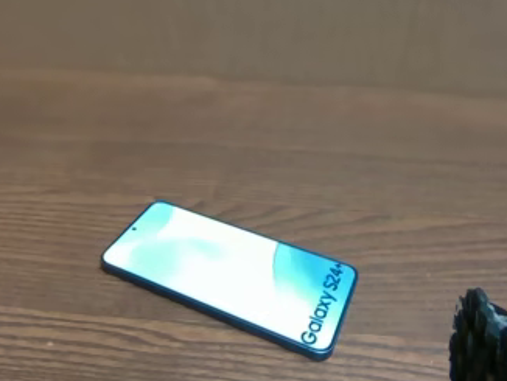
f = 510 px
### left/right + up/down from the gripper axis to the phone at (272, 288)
3.3 centimetres right, then 14.6 centimetres down

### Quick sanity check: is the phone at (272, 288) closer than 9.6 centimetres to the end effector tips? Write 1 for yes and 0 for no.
0

